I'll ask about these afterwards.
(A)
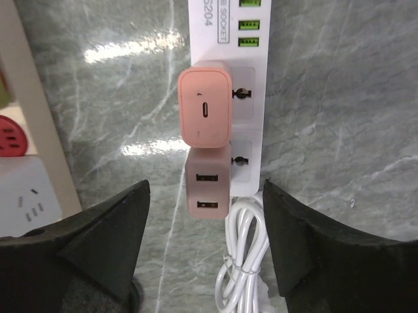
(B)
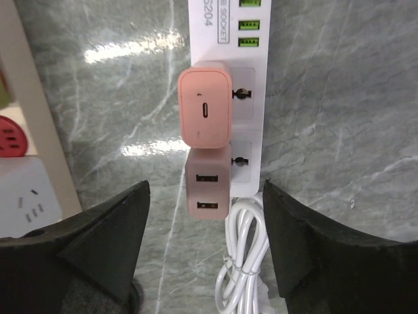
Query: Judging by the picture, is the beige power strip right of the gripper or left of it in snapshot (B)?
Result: left
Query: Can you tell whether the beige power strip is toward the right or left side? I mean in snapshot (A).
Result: left
